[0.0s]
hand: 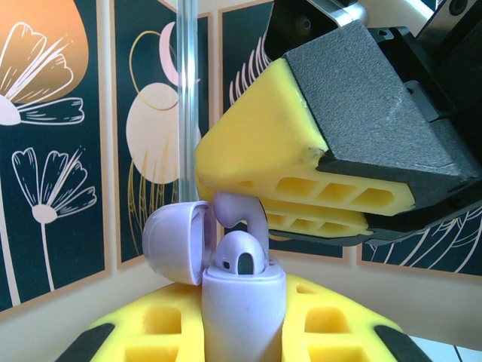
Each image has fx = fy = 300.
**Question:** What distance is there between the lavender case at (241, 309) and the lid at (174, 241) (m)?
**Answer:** 0.022 metres

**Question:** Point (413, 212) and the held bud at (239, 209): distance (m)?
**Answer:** 0.067 metres

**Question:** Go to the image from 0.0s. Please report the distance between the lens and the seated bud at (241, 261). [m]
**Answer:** 0.071 metres

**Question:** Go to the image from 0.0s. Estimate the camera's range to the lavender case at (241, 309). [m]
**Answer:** 0.063 metres

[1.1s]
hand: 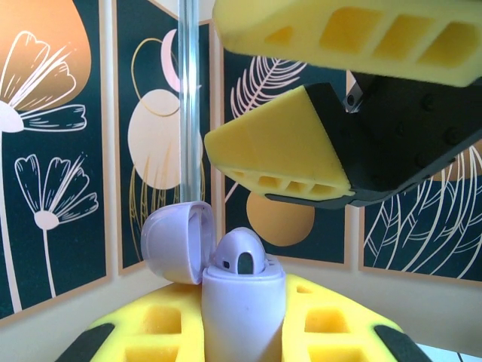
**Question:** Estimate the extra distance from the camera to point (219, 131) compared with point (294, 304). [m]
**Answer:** 0.052 metres

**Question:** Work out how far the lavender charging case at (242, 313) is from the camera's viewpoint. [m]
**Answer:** 0.064 metres

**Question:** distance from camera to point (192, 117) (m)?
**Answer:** 0.813 metres

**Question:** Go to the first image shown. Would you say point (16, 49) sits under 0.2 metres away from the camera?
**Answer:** no

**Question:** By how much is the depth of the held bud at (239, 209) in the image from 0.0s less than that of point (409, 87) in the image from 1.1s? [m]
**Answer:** 0.025 metres

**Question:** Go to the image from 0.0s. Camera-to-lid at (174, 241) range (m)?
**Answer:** 0.073 metres

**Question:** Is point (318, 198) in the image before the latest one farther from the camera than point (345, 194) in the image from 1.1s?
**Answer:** no

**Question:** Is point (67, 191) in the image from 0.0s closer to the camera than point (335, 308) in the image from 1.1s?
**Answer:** no

